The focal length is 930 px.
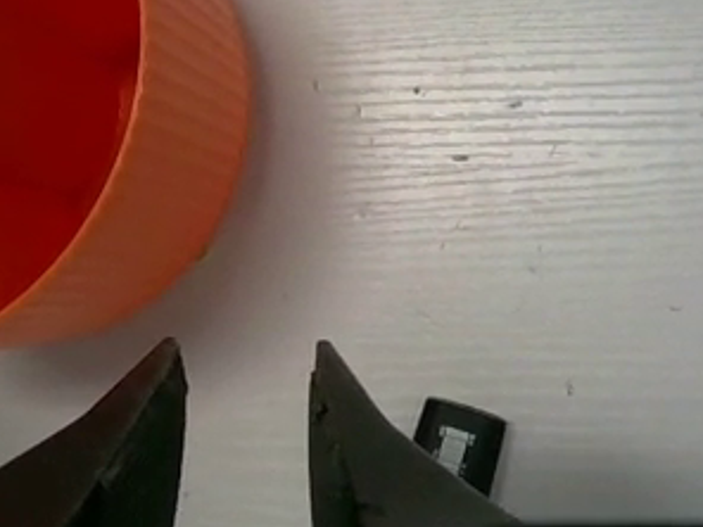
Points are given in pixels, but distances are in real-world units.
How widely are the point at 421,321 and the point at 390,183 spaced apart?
4.3 centimetres

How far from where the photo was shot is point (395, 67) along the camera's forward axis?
0.29 m

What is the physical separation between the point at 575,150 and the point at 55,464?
20.9 cm

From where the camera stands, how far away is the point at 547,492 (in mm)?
271

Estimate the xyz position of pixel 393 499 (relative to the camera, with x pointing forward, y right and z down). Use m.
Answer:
(0.086, 0.004, 0.022)

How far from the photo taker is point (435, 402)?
27.2 centimetres

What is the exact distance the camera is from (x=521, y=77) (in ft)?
0.91

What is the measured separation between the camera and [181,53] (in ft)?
0.72

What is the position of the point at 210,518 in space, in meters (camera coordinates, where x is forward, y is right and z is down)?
(0.295, -0.045, 0.082)

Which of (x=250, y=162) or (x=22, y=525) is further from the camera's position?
(x=250, y=162)

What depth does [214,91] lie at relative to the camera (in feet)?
0.80

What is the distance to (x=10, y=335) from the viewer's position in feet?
0.74

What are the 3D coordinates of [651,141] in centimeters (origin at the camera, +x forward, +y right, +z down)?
(26.7, 8.4, -3.4)

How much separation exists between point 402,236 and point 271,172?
47 mm

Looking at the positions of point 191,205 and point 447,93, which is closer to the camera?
point 191,205

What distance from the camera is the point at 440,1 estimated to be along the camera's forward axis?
0.28m

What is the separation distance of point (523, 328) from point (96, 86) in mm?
143

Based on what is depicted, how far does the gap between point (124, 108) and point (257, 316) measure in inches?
3.03

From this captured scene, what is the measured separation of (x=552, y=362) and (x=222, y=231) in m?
0.11

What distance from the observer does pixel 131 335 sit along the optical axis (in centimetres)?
30.4

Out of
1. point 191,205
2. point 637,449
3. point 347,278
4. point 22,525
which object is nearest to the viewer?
point 22,525

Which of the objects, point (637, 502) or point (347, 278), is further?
point (347, 278)

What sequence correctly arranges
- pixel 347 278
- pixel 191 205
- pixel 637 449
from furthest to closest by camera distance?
1. pixel 347 278
2. pixel 637 449
3. pixel 191 205
